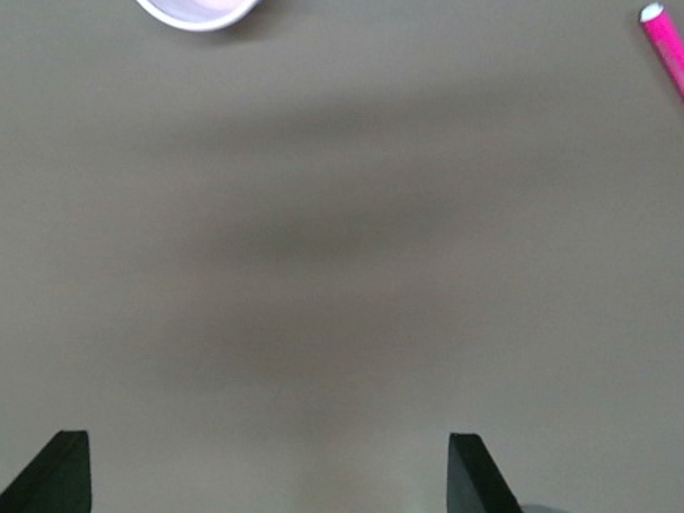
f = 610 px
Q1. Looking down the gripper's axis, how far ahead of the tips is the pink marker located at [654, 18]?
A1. Estimated 0.286 m.

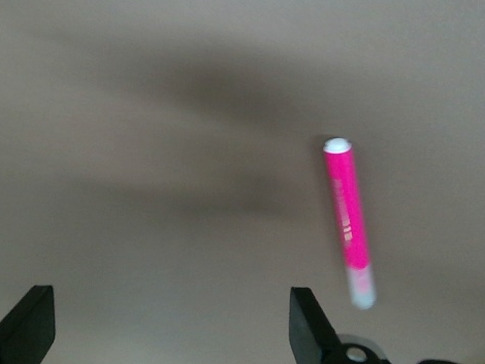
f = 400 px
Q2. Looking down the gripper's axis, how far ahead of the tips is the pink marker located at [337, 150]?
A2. Estimated 0.099 m.

